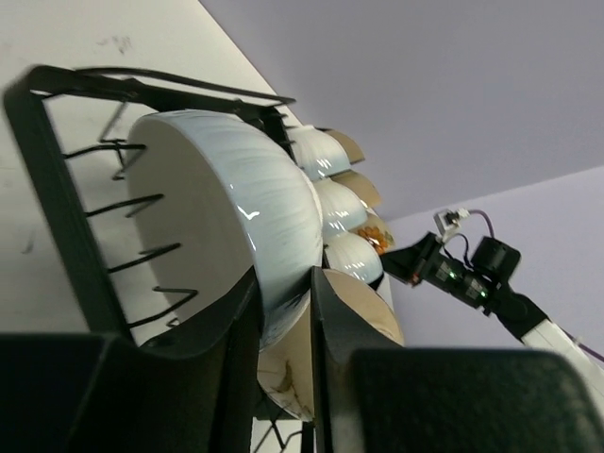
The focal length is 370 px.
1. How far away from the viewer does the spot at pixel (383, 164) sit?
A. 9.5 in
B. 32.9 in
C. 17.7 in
B.
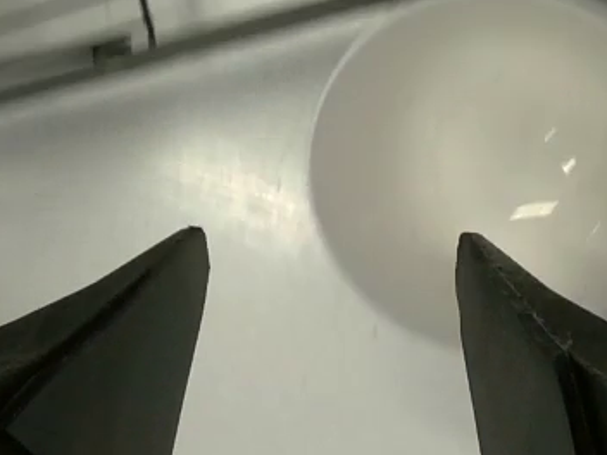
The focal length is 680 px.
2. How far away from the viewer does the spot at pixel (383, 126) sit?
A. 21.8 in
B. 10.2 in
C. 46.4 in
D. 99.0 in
B.
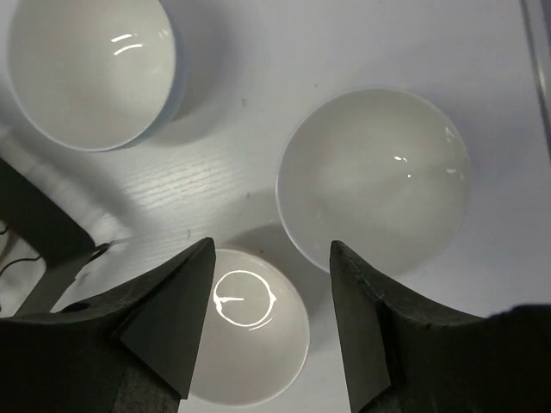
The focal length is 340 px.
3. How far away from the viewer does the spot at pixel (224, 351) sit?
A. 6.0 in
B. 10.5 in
B.
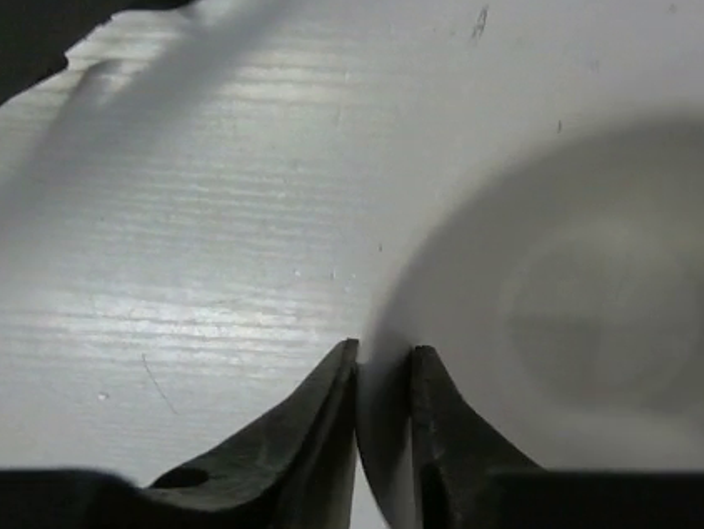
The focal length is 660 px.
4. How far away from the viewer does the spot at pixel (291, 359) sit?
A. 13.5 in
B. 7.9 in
B.
